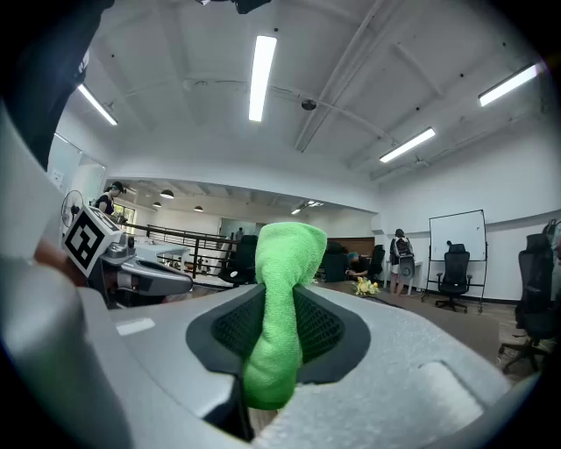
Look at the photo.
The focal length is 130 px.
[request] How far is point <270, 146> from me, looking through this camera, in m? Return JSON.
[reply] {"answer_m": 2.913}
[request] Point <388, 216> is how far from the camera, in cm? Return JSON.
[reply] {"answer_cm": 323.2}
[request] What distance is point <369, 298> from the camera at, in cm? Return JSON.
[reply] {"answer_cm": 58.9}
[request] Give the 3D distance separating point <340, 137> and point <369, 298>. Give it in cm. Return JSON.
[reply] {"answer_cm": 310.0}
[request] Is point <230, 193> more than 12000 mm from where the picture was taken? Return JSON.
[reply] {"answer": false}
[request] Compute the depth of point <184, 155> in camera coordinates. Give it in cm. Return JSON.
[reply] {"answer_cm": 245.9}
